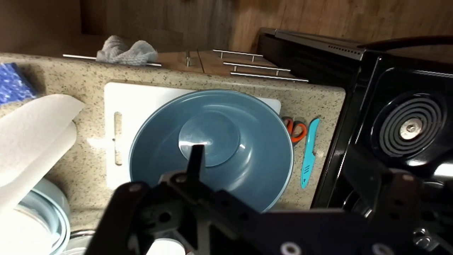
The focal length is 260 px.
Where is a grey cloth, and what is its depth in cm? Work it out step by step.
Location: (127, 53)
Edges: (102, 48), (157, 54)
Size in the image = sqrt((157 - 102)^2 + (54 - 48)^2) = 55 px
Actual size: about 12.0 cm
Depth = focal length * actual size / size in the image = 260 * 12.0 / 55 = 56.7 cm
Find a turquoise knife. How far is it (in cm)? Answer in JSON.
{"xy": [309, 157], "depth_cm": 64.1}
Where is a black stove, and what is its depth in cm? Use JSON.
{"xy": [431, 81], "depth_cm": 54.8}
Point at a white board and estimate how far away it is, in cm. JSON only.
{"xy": [120, 94], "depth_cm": 51.4}
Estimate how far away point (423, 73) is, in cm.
53.7
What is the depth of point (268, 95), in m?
0.569
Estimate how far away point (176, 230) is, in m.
0.115
